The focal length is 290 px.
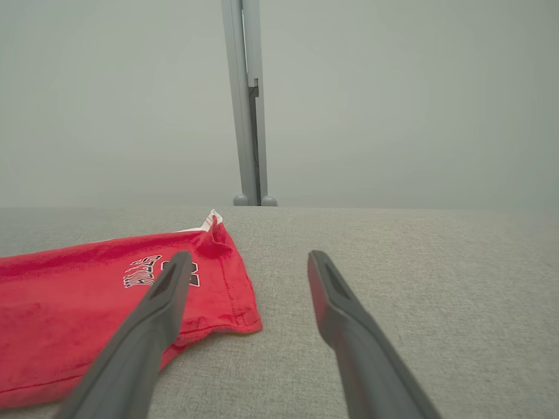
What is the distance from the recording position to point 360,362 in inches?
2.62

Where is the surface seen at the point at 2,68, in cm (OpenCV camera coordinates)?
(-68.5, -35.6, 64.3)

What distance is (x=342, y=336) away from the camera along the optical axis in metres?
0.08

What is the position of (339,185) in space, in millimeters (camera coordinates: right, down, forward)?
(139, -56, 710)

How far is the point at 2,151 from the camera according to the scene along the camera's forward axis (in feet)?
2.46

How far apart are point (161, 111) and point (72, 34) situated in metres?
0.25

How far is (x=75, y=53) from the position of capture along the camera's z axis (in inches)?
24.50

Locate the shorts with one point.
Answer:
(46, 314)

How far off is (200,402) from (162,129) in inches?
26.13

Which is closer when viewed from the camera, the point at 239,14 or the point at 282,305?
the point at 282,305

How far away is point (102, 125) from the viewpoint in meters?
0.70

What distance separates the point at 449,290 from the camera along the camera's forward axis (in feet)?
0.80

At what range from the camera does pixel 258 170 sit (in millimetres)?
748

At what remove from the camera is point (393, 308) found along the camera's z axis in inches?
8.86

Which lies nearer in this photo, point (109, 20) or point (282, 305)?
point (282, 305)

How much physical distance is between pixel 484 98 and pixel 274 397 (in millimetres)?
666

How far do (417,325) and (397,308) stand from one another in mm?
18

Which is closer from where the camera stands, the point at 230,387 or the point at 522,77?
the point at 230,387
